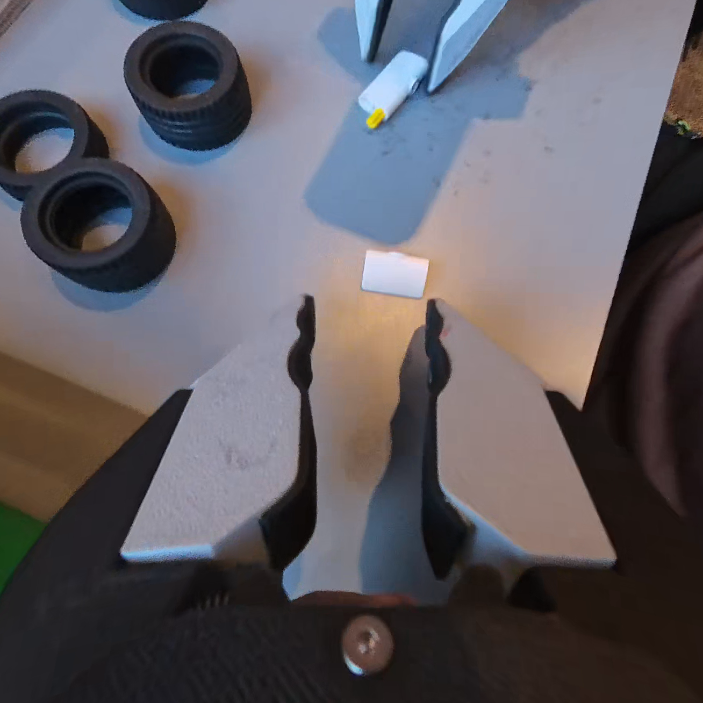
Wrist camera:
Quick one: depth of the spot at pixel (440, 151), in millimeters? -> 182 millimeters
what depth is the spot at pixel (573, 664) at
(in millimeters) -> 48 millimeters
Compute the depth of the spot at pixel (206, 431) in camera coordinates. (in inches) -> 3.3 inches
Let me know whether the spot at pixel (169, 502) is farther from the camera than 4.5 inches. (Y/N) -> N
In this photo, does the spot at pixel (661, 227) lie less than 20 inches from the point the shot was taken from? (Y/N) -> Y
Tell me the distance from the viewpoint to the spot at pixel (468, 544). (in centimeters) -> 6.9 centimeters
